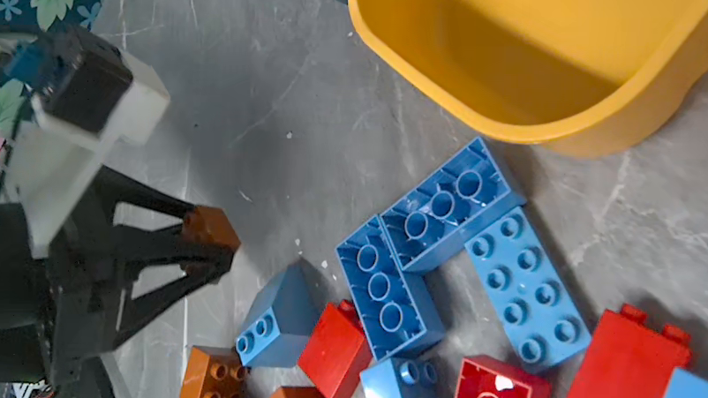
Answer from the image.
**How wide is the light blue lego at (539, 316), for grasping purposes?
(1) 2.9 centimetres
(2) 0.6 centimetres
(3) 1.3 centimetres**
1

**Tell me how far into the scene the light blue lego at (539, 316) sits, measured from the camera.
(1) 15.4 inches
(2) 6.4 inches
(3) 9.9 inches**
3

